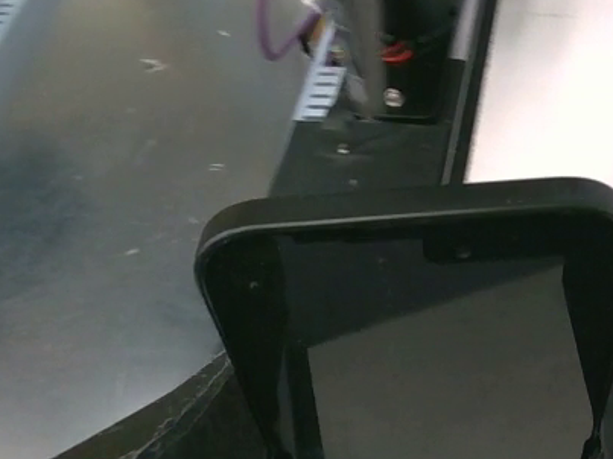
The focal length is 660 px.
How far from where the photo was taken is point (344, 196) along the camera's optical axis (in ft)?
0.34

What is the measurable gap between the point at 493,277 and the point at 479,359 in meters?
0.02

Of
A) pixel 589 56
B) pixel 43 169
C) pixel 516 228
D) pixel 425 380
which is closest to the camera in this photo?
pixel 516 228

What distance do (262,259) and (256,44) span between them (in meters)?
0.51

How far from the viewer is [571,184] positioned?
95 millimetres

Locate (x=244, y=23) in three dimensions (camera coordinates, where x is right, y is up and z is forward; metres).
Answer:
(-0.051, 0.180, 0.604)

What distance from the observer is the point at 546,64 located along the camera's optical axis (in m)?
0.48

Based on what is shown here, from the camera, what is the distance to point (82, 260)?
526mm

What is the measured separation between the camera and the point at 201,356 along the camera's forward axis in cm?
45.2

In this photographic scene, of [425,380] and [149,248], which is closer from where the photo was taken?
[425,380]

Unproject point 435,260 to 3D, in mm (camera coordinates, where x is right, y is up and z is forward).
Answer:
(20, -5, 101)

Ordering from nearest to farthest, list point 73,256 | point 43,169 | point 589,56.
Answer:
point 589,56
point 73,256
point 43,169

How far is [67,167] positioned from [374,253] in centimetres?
52.1

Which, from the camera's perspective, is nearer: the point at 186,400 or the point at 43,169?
the point at 186,400

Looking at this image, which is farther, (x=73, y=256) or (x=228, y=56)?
(x=228, y=56)

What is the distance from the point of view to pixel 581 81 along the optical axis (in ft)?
1.52

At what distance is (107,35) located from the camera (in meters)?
0.65

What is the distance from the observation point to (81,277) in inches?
20.37

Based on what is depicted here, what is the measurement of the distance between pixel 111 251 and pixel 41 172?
11.4 centimetres

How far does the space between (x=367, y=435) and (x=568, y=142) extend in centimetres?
37.3

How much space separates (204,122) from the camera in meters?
0.56

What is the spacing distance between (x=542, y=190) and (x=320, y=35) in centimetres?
49.7

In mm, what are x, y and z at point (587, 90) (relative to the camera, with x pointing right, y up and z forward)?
(206, 103, 457)
